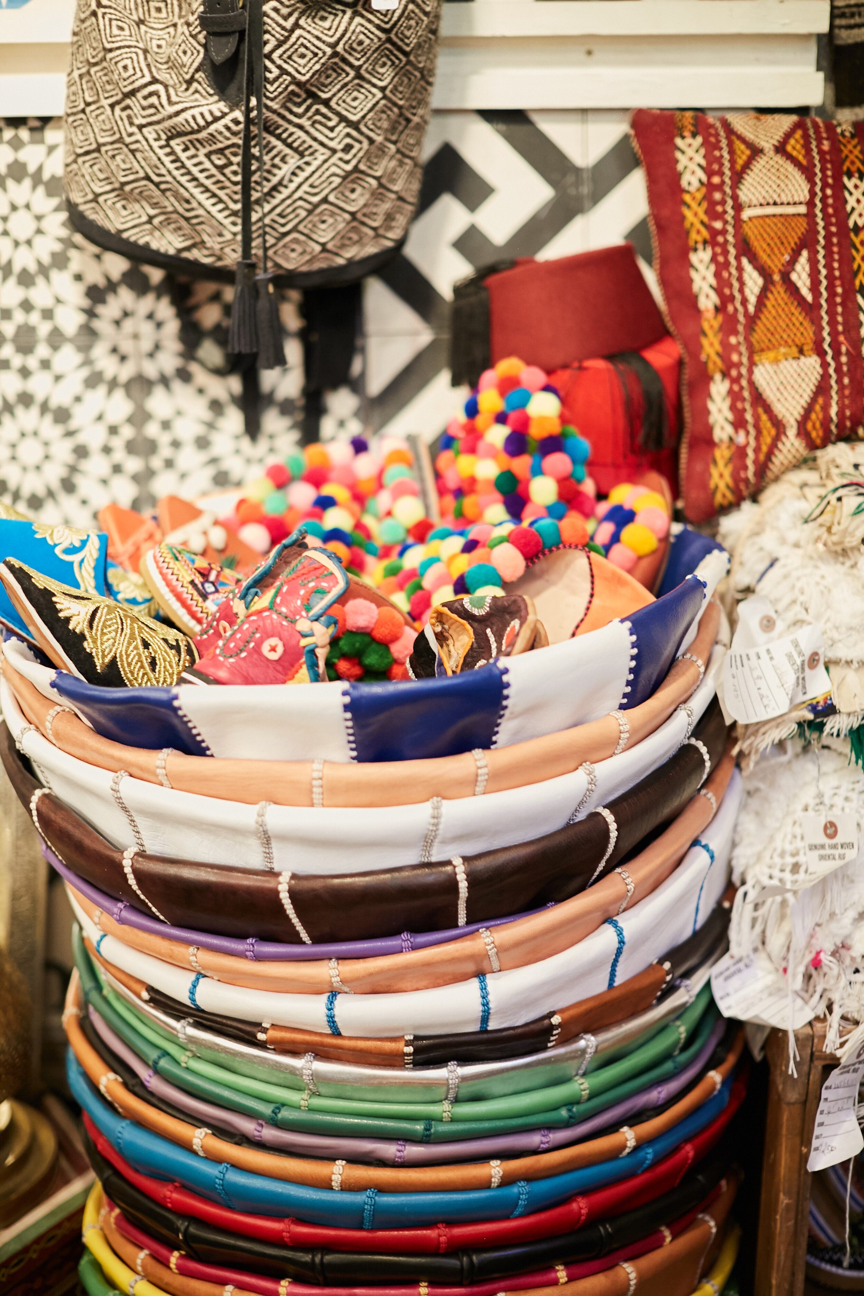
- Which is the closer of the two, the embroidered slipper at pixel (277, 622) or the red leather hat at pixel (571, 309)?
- The embroidered slipper
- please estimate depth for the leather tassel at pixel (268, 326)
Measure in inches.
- ~38.7 in
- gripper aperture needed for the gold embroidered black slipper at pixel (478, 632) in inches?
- ~2.0 in
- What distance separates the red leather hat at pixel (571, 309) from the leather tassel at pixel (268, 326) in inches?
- ~11.1 in
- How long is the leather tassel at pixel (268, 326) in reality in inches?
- ~3.2 in
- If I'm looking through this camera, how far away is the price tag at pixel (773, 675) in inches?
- ~34.7 in
